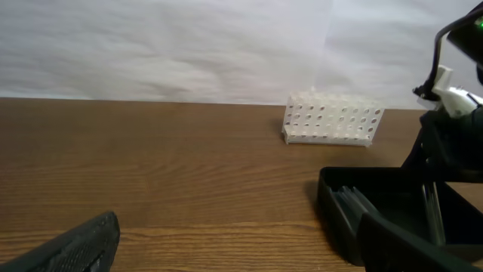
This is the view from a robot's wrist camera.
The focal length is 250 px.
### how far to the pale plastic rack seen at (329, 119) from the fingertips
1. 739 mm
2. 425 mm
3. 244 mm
2

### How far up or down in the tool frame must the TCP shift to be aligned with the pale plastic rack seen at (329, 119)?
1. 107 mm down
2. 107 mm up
1

